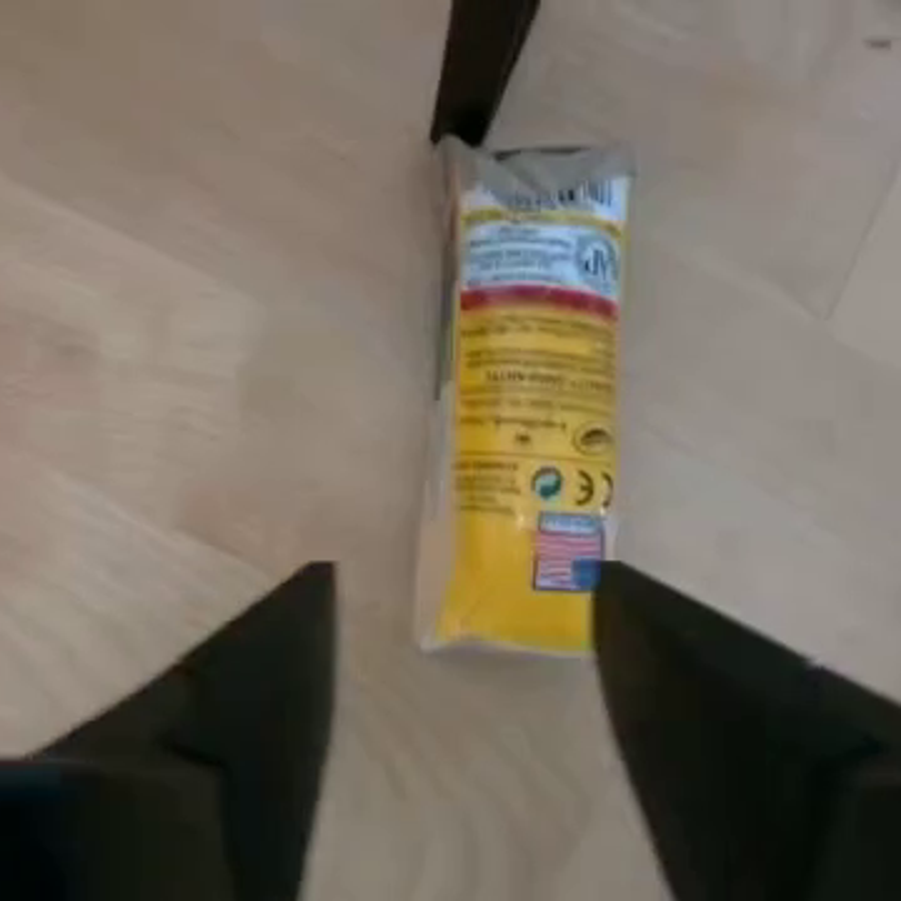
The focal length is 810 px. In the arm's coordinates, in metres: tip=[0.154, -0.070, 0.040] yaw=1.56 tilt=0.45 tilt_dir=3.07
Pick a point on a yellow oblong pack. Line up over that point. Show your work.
Yellow oblong pack: at (526, 399)
Going straight down, the gripper lands at: (441, 578)
Error right in the picture ~ 0.016 m
Error up in the picture ~ 0.031 m
Picture right, in the arm's axes = (cos(yaw), sin(yaw)) = (cos(1.56), sin(1.56)) = (0.011, 1.000)
Picture up, in the arm's axes = (-sin(yaw), cos(yaw)) = (-1.000, 0.011)
Move = error right * picture right + error up * picture up = 0.016 * (0.011, 1.000) + 0.031 * (-1.000, 0.011) = (-0.031, 0.016) m
Target = tip + move = (0.154, -0.070) + (-0.031, 0.016) = (0.123, -0.054) m
Length of the move = sqrt((-0.031)**2 + 0.016**2) = 0.035 m
Lined up to begin with (within 0.02 m)? 0.035 >= 0.02, so no
